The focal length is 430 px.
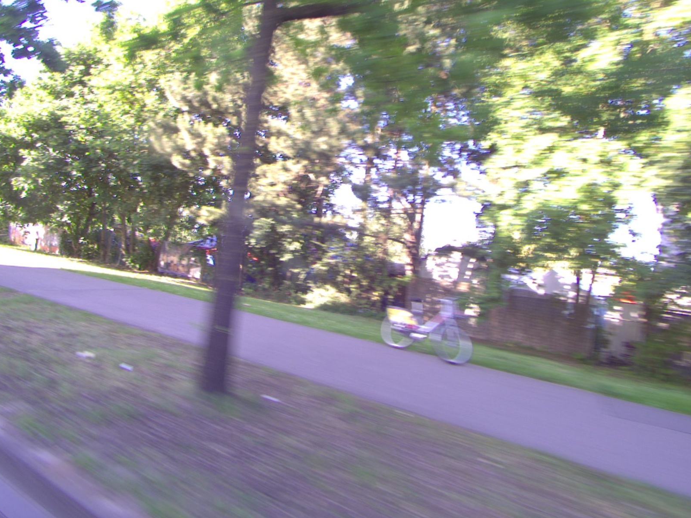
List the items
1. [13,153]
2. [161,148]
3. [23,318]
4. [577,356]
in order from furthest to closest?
[13,153], [161,148], [577,356], [23,318]

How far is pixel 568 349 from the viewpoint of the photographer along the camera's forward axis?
43.2 ft

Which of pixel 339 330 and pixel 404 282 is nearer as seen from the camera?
pixel 339 330

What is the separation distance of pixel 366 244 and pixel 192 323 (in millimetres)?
9049

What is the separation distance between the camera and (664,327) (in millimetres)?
12066

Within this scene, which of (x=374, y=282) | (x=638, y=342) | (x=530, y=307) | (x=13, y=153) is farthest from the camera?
(x=13, y=153)

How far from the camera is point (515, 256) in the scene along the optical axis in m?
12.2

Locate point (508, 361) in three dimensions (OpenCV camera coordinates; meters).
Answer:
(3.13, 1.90, 8.18)

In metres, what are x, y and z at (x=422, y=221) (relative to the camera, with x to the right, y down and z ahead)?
(3.07, -1.45, 17.07)

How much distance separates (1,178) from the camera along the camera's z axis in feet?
72.7

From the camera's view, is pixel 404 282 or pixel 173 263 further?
pixel 173 263

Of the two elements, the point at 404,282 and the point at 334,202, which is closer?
the point at 404,282

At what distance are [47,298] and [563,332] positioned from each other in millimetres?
13649

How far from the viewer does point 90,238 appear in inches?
1086

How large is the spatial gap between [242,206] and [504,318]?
12363 mm

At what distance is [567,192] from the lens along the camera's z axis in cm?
995

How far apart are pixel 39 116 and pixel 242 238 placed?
21.7 m

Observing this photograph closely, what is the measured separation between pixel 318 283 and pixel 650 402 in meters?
13.2

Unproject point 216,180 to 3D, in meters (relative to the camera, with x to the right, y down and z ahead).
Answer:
(-5.77, -3.36, 19.05)

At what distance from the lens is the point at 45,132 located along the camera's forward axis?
1992cm

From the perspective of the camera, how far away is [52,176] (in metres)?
18.9

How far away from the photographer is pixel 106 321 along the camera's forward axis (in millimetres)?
6824

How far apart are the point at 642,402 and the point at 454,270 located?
486 inches
